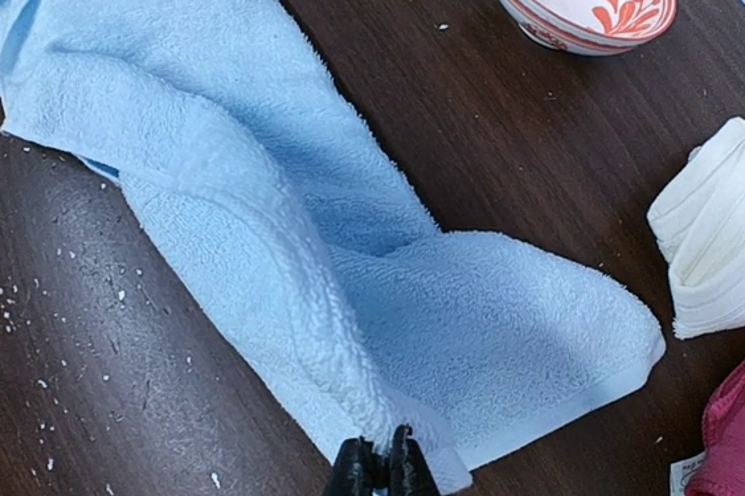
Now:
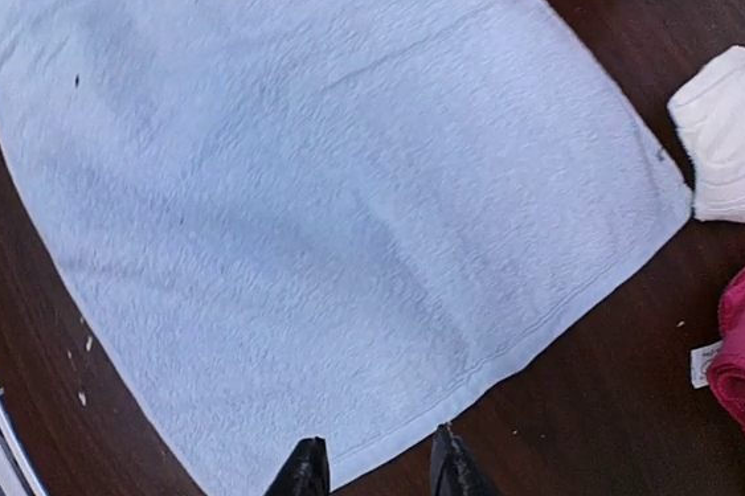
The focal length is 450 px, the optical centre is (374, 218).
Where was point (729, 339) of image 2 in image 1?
[710, 459]
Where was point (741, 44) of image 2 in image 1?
[737, 115]
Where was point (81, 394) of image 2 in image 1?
out of view
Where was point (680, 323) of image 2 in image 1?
[659, 439]
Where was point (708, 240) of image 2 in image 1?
[694, 346]
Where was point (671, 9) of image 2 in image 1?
[658, 80]
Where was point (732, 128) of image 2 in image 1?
[723, 230]
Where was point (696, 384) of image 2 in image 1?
out of view
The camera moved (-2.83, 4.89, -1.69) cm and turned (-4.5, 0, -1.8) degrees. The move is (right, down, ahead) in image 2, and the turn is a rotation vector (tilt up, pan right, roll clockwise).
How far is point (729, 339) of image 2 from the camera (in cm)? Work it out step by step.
Same point in image 1: (710, 459)
Lens distortion: too large to triangulate
Depth ~ 18.7 cm
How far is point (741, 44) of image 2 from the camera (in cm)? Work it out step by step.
Same point in image 1: (737, 115)
Lens distortion: too large to triangulate
Depth ~ 25.1 cm
